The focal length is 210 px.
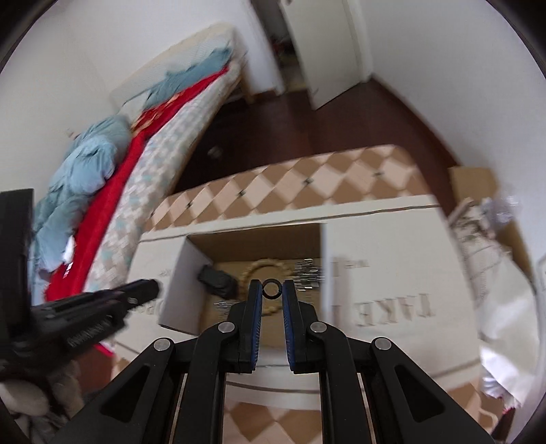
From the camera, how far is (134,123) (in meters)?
1.327

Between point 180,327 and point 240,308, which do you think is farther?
point 180,327

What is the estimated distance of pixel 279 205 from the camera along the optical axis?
33.4 centimetres

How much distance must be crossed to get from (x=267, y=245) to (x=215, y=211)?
0.164 meters

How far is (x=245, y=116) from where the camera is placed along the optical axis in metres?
1.683

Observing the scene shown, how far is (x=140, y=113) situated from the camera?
1.447m

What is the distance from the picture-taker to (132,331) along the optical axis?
0.929 feet

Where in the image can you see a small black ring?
[271,281]

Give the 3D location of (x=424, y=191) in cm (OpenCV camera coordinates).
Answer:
(24.0, -6.3, 26.2)

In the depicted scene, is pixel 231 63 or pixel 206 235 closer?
pixel 206 235

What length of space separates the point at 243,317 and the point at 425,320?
0.711 ft

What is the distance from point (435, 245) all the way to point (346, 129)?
1.160m

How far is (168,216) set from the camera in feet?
1.374

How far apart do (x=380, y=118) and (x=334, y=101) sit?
447 millimetres

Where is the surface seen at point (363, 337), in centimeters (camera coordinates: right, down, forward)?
(10.1, 11.5, 19.4)

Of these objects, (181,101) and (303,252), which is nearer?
(303,252)

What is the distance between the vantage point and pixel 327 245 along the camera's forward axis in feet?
0.636

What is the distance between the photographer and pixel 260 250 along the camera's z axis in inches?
10.47
